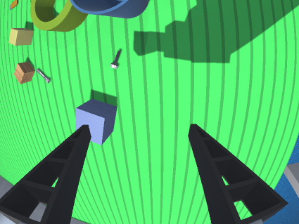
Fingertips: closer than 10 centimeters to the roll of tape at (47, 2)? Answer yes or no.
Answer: no
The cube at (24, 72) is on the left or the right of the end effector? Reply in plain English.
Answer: Left for the cube at (24, 72).
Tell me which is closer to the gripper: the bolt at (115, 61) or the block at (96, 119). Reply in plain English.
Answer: Closer one's the block.
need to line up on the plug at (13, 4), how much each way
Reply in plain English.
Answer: Approximately 30.4 centimeters to the left and 15.8 centimeters up.
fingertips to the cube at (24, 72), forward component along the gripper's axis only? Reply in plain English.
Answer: Something like 16.6 centimeters.
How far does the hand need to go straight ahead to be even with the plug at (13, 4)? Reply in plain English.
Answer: 24.0 centimeters ahead.
